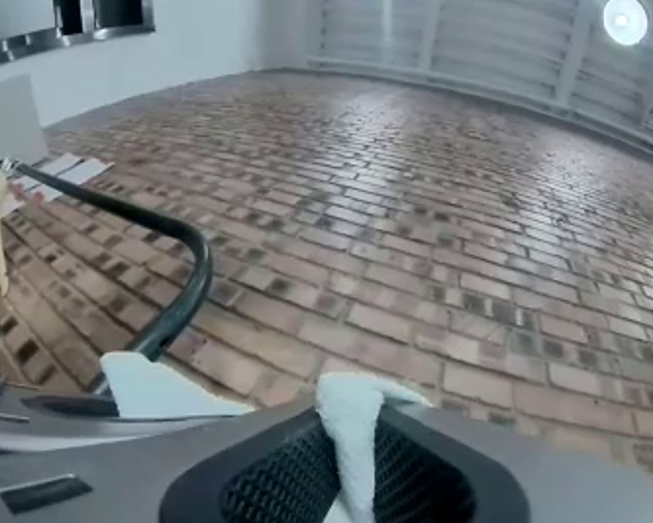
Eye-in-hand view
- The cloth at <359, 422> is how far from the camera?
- Around 0.08 m.
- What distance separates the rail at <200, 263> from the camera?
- Roughly 0.29 m from the viewpoint.
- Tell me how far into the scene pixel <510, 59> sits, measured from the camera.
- Pixel <510, 59> sits about 2.98 m away.
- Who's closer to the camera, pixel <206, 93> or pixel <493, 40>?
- Going with pixel <206, 93>.
